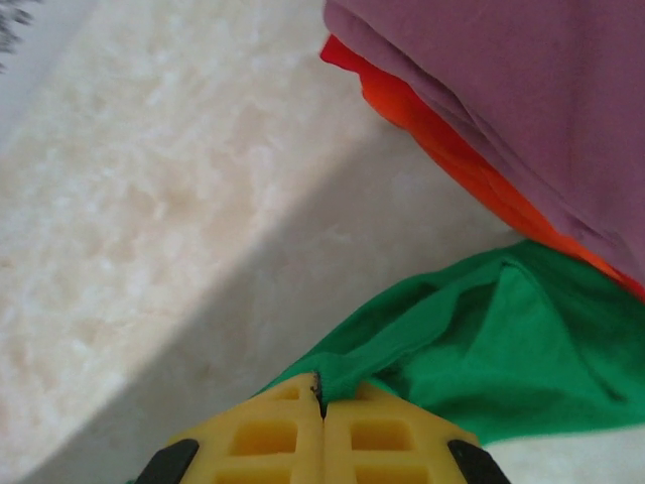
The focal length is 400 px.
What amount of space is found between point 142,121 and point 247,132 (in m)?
0.11

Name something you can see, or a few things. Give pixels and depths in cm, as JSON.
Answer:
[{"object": "orange-red shirt", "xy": [474, 173], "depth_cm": 18.3}, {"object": "mauve shirt", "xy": [524, 101], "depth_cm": 12.7}]

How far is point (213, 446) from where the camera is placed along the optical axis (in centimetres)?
6.2

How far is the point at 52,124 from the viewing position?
1.282ft

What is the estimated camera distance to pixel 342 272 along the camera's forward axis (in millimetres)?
242

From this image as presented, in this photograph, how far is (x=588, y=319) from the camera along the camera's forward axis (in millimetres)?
167

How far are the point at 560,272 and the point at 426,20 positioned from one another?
12.2 centimetres

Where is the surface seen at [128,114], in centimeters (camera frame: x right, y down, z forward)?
(-16.7, -11.3, 33.7)

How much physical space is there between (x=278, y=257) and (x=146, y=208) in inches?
5.37

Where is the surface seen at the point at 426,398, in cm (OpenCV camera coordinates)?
(5.1, 7.5, 19.5)

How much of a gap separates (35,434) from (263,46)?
1.422ft

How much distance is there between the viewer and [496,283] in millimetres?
183

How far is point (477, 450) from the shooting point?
0.06 m

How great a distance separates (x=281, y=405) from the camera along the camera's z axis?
7.5 centimetres

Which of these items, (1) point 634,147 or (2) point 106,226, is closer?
(1) point 634,147

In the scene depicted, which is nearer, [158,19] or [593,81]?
[593,81]

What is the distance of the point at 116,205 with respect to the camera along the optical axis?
344 mm

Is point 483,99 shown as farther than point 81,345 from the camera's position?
No
